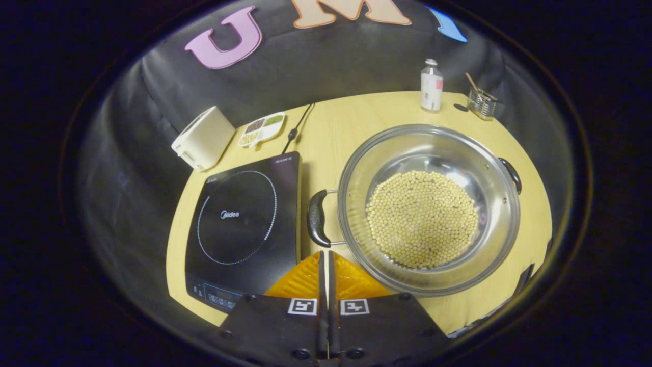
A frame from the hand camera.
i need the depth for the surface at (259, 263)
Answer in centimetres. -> 19.3 cm
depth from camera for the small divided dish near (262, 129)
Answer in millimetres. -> 459 mm
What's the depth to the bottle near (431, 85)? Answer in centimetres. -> 27.7 cm
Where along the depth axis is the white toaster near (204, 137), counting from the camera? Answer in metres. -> 0.387 m
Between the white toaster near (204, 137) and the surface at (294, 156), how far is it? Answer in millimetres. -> 359 mm
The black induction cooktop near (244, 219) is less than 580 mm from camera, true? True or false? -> true
